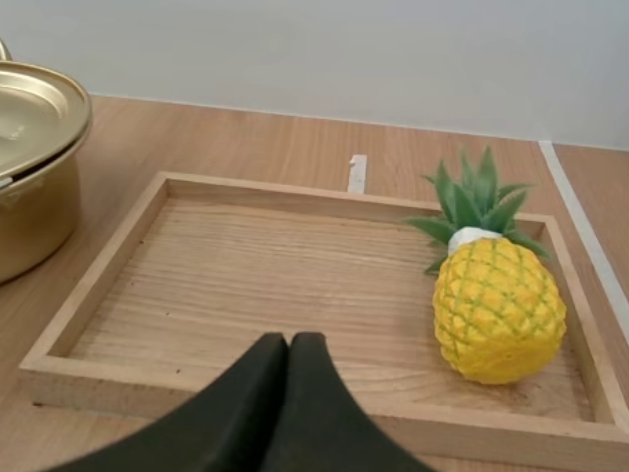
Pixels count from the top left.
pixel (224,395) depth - 8.4 cm
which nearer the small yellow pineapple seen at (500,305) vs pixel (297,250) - The small yellow pineapple seen at (500,305)
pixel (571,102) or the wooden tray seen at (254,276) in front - The wooden tray seen at (254,276)
